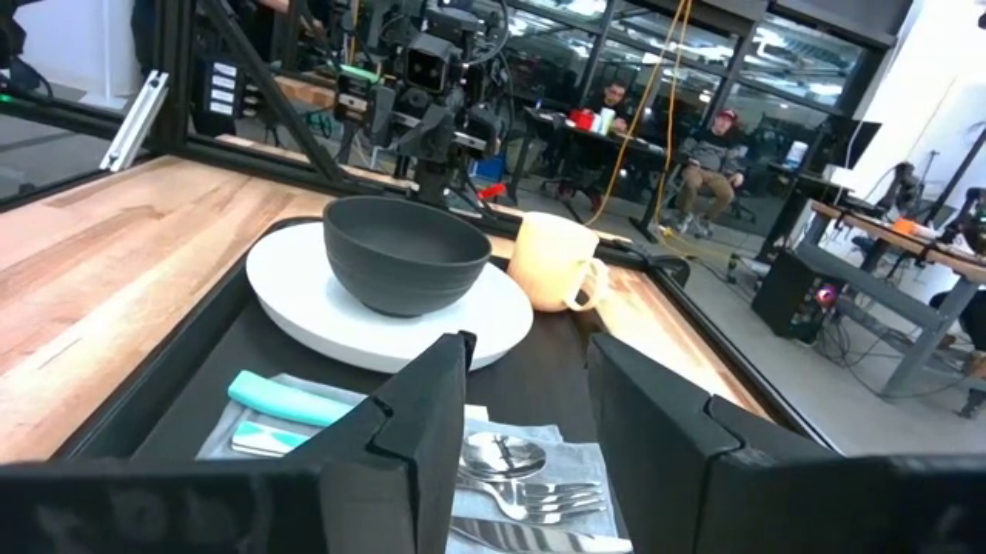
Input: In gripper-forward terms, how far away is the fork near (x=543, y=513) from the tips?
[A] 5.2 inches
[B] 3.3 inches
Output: [A]
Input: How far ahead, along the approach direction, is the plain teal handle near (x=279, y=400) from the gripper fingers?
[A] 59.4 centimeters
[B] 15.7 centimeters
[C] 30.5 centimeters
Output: [B]
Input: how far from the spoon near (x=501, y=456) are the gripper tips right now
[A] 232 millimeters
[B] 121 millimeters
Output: [A]
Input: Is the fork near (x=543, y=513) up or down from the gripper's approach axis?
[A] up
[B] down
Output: [B]
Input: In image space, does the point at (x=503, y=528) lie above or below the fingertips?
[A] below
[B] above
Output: [A]
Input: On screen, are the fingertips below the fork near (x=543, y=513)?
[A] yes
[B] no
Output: [B]
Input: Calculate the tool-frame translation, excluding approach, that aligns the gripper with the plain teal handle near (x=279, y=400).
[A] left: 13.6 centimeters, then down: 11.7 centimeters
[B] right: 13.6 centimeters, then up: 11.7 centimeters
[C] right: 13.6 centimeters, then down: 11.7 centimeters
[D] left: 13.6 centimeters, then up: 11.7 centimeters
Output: [A]
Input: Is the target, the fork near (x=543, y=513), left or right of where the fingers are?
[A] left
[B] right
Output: [B]
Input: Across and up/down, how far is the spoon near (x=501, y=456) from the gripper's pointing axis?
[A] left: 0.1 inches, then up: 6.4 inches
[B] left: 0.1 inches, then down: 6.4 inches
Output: [B]
